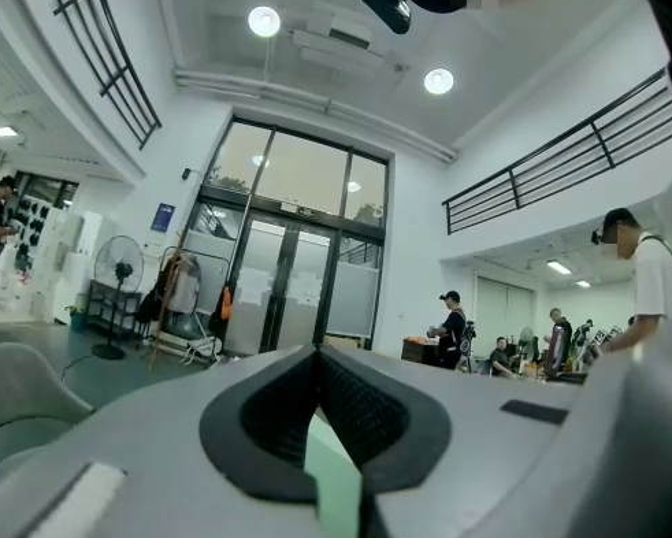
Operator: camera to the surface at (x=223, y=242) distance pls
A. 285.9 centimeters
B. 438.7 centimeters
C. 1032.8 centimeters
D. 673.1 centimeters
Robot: A.
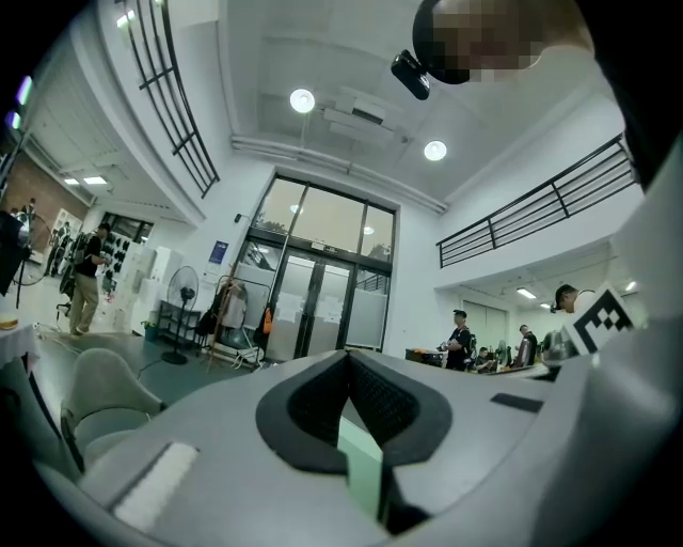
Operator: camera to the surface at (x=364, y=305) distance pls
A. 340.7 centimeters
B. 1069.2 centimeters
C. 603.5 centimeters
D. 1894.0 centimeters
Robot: A.
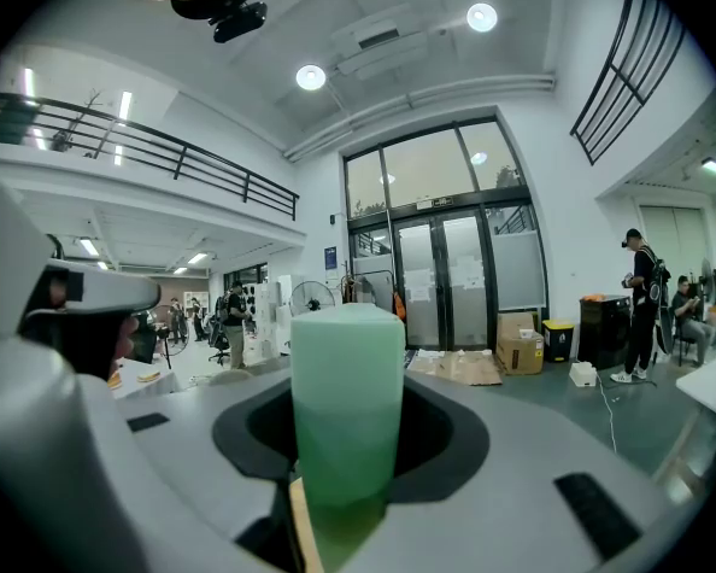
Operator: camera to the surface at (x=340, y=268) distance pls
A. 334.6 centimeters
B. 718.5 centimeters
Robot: A.
